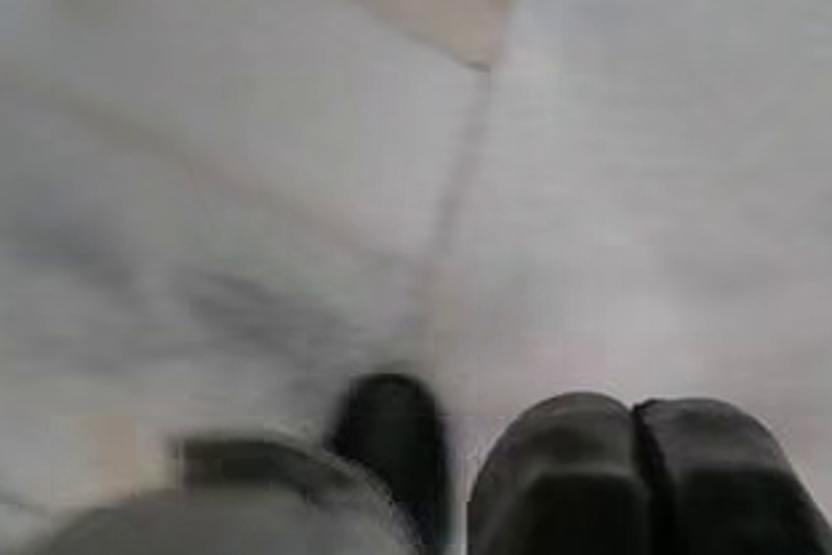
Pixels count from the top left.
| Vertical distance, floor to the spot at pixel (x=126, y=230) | 0 millimetres |
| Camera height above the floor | 627 millimetres |
